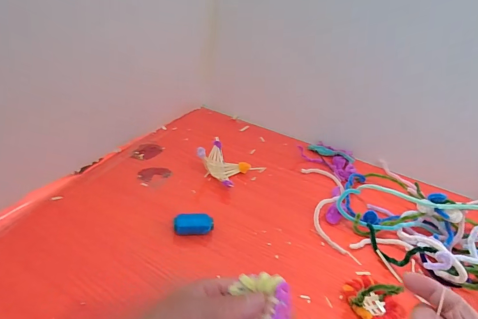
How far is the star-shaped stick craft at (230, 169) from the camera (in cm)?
54.1
